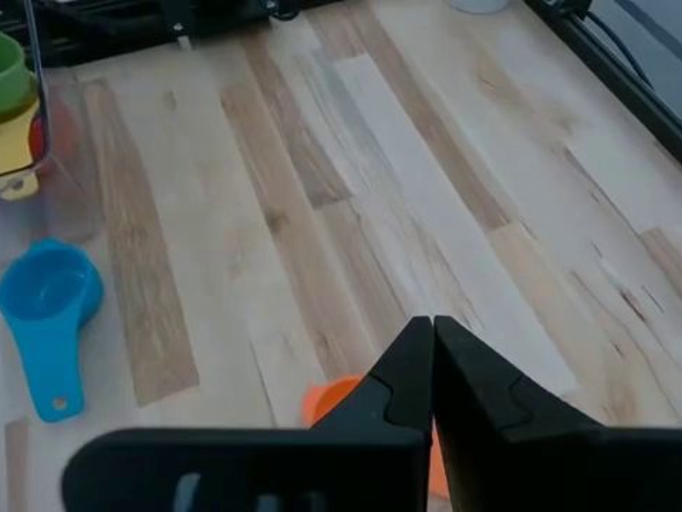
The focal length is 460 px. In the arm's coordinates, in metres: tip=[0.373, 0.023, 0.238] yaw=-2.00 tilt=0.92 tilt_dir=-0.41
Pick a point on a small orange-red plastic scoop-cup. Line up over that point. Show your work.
Small orange-red plastic scoop-cup: at (323, 397)
Going straight down, the gripper lands at: (412, 474)
Offset right in the picture ≈ -0.060 m
Offset up in the picture ≈ 0.043 m
Picture right, in the arm's axes = (cos(yaw), sin(yaw)) = (cos(-2.00), sin(-2.00)) = (-0.416, -0.909)
Picture up, in the arm's axes = (-sin(yaw), cos(yaw)) = (0.909, -0.416)
Move = offset right × picture right + offset up × picture up = -0.060 × (-0.416, -0.909) + 0.043 × (0.909, -0.416) = (0.064, 0.037) m
Target = tip + move = (0.373, 0.023) + (0.064, 0.037) = (0.437, 0.060) m
Distance to move = √(0.064² + 0.037²) = 0.074 m
Lined up to begin with (within 0.02 m)? 0.074 ≥ 0.02, so no
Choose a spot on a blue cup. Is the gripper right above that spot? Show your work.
Blue cup: at (46, 297)
Going straight down, the gripper lands at: (412, 474)
Offset right in the picture ≈ -0.294 m
Offset up in the picture ≈ 0.124 m
Picture right, in the arm's axes = (cos(yaw), sin(yaw)) = (cos(-2.00), sin(-2.00)) = (-0.416, -0.909)
Picture up, in the arm's axes = (-sin(yaw), cos(yaw)) = (0.909, -0.416)
Move = offset right × picture right + offset up × picture up = -0.294 × (-0.416, -0.909) + 0.124 × (0.909, -0.416) = (0.235, 0.216) m
Target = tip + move = (0.373, 0.023) + (0.235, 0.216) = (0.608, 0.239) m
Distance to move = √(0.235² + 0.216²) = 0.319 m
Lined up (within 0.02 m)? 0.319 ≥ 0.02, so no
